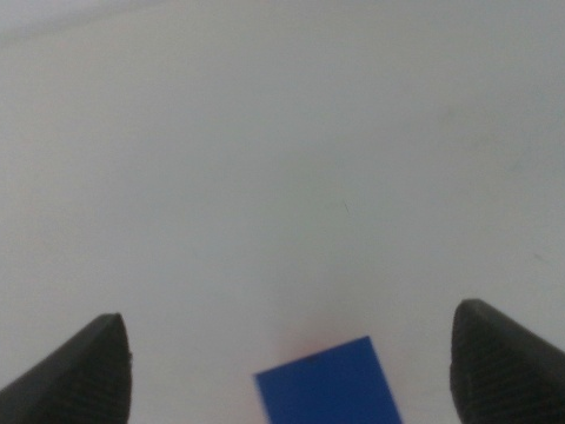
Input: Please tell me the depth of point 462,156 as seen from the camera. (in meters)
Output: The camera sees point 462,156 at a depth of 0.387 m.
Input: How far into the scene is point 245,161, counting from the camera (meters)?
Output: The camera depth at point 245,161 is 0.390 m.
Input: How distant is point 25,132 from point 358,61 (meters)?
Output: Measured in 3D, the distance from point 358,61 to point 25,132 is 0.258 m.
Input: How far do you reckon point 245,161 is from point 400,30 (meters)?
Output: A straight line from point 245,161 to point 400,30 would be 0.165 m long.
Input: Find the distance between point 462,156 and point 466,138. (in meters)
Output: The vector from point 462,156 to point 466,138 has a length of 0.015 m.
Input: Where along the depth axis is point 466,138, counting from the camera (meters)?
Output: Measured from the camera, point 466,138 is 0.392 m away.
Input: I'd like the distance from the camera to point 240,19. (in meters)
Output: Point 240,19 lies at roughly 0.429 m from the camera.
